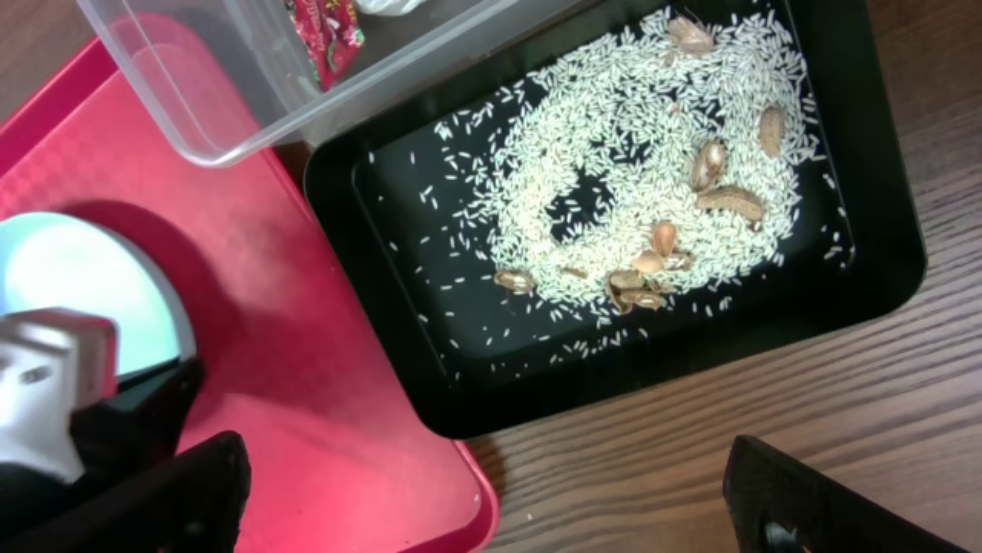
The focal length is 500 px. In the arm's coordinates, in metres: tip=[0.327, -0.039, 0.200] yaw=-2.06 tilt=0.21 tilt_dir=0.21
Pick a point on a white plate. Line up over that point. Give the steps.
White plate: at (72, 268)
Where the gripper would land: (537, 243)
Error right in the image ≈ -0.324 m
Error up in the image ≈ -0.028 m
Image right, in the arm's axes = (cos(yaw), sin(yaw)) = (cos(-2.06), sin(-2.06)) = (-0.470, -0.883)
Image up, in the arm's axes = (-sin(yaw), cos(yaw)) = (0.883, -0.470)
Move = error right · image right + error up · image up = -0.324 · (-0.470, -0.883) + (-0.028) · (0.883, -0.470) = (0.128, 0.299) m
Goal = tip + move = (0.327, -0.039) + (0.128, 0.299) = (0.455, 0.260) m
Distance to move = √(0.128² + 0.299²) = 0.325 m
Lined up already (within 0.02 m)? 0.325 ≥ 0.02, so no
